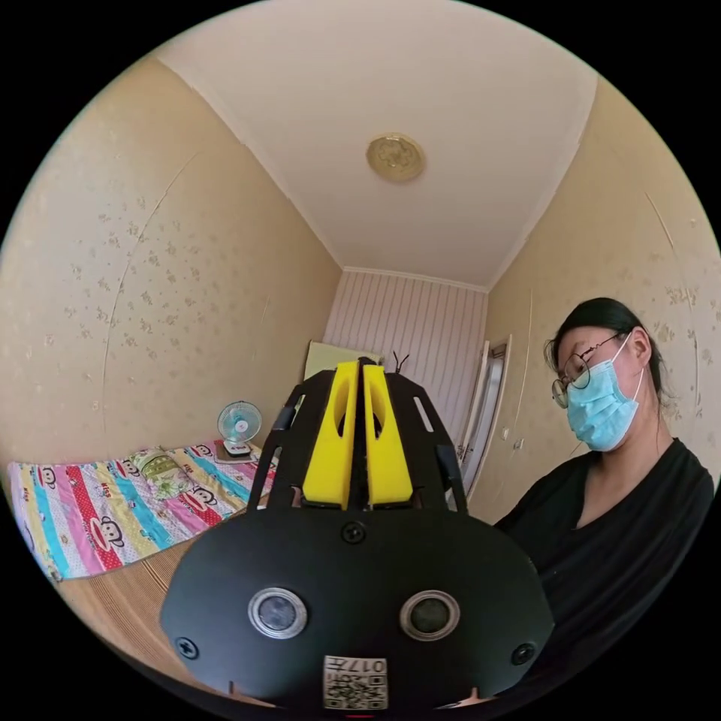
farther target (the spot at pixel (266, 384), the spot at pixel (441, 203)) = the spot at pixel (266, 384)
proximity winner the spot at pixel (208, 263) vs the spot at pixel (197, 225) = the spot at pixel (197, 225)
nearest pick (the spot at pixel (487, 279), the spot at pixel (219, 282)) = the spot at pixel (219, 282)
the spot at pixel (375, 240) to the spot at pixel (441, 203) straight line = 1.07 metres
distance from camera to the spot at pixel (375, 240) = 2.42 metres
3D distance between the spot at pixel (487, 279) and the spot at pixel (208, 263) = 3.19 metres
